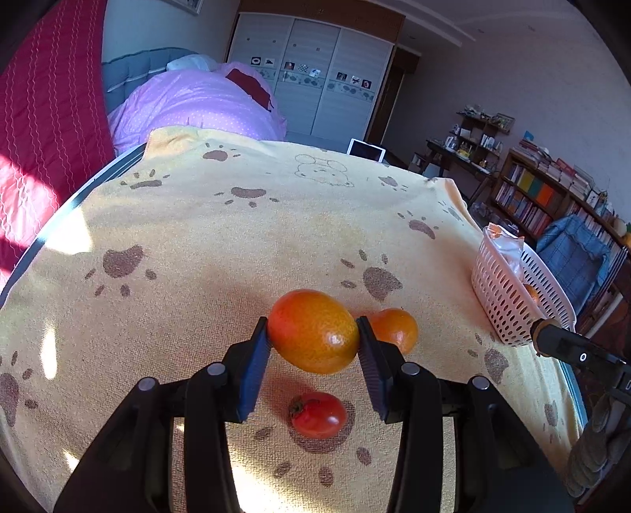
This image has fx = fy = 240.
The tomato at x=317, y=414 is at a depth of 10.6 centimeters.
Of the orange-yellow mango at x=314, y=330 and the surface at x=514, y=183, the one with the larger depth is the surface at x=514, y=183.
The surface at x=310, y=257 is at a depth of 22.5 centimeters.
